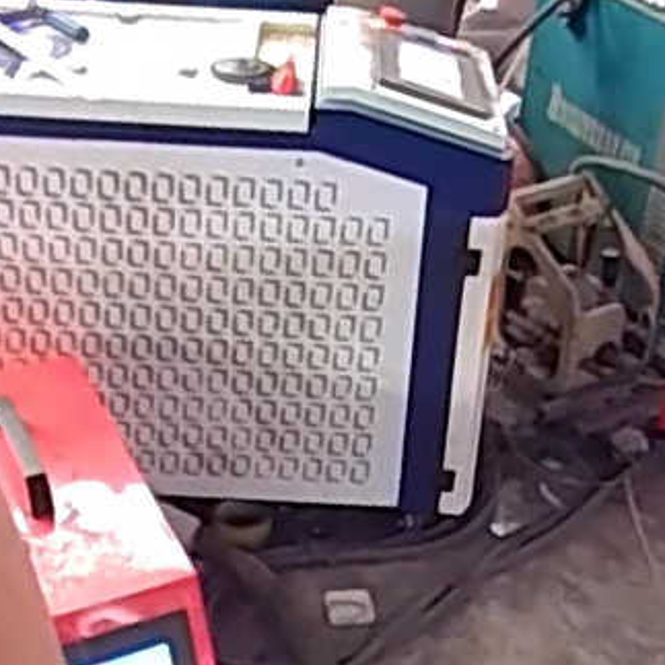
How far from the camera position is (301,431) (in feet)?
6.24

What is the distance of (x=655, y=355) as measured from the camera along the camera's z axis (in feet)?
6.95

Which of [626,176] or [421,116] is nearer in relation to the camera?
[421,116]

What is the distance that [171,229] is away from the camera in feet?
5.68

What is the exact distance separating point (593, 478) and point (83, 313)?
34.61 inches

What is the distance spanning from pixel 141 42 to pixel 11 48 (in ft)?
0.59

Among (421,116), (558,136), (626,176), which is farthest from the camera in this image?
(558,136)

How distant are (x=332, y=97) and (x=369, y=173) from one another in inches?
4.48

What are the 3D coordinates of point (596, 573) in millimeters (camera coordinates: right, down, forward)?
(400, 365, 1992)

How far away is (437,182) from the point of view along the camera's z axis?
1695 millimetres

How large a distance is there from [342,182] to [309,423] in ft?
1.27

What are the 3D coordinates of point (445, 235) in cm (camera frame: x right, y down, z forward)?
(15.0, -12.8, 175.6)

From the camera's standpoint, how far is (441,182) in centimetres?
169.2

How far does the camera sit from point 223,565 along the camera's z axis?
188.3cm

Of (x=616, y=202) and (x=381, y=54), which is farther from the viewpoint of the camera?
(x=616, y=202)

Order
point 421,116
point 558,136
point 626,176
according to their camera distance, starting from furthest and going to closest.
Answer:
point 558,136
point 626,176
point 421,116

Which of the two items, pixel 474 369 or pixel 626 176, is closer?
pixel 474 369

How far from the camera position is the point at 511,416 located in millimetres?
2274

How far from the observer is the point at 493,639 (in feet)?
6.05

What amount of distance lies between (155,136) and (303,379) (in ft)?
1.36

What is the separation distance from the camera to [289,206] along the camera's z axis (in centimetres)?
171.1

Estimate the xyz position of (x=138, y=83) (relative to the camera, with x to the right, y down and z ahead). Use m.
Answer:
(-0.251, -0.323, 1.719)

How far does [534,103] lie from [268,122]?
3.760 ft
